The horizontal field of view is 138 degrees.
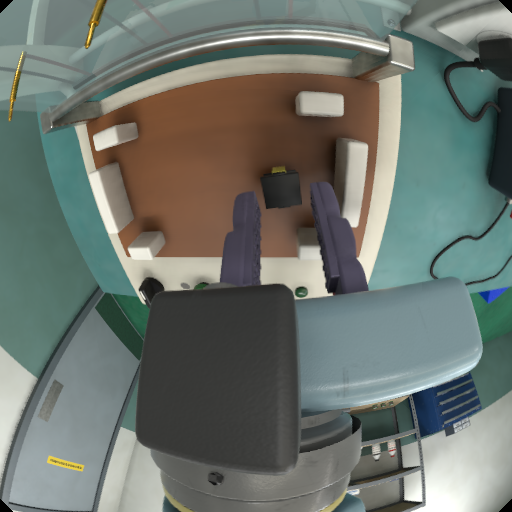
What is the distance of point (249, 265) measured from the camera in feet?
0.274

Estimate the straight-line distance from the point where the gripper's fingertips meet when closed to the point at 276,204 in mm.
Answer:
11

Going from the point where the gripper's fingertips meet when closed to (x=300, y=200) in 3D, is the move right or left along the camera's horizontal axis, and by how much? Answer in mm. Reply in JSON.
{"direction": "right", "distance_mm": 23}

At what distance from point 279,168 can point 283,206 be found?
23 millimetres

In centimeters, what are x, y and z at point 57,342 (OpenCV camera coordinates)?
(-137.1, 59.7, 92.0)

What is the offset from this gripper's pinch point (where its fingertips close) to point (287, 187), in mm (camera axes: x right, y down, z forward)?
(16, -7, -3)

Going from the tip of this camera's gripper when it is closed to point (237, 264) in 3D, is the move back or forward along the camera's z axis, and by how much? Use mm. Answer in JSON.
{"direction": "back", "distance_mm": 31}

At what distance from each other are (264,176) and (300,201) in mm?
25

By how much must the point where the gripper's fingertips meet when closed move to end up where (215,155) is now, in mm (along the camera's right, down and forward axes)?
(-27, -33, 7)

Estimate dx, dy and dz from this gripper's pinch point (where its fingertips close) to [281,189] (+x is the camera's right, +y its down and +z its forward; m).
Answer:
(0.012, -0.006, -0.002)

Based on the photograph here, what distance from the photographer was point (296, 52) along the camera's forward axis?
114 mm

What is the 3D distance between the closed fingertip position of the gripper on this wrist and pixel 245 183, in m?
0.025

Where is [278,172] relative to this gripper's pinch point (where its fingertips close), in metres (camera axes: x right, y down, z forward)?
(0.011, -0.015, -0.005)

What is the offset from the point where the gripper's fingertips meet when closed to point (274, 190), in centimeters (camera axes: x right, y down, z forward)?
(0.9, -0.6, -0.1)

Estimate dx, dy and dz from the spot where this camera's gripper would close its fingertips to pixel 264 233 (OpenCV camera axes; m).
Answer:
(0.004, 0.014, 0.038)

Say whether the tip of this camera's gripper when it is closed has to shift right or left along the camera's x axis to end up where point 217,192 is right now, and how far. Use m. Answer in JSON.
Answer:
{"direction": "left", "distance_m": 0.028}

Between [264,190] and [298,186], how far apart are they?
1.9 centimetres

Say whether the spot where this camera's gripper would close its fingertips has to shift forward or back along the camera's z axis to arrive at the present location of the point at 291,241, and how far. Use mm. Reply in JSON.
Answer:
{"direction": "forward", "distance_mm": 40}

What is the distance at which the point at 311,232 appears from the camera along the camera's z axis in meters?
0.139

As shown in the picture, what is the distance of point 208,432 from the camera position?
26 millimetres
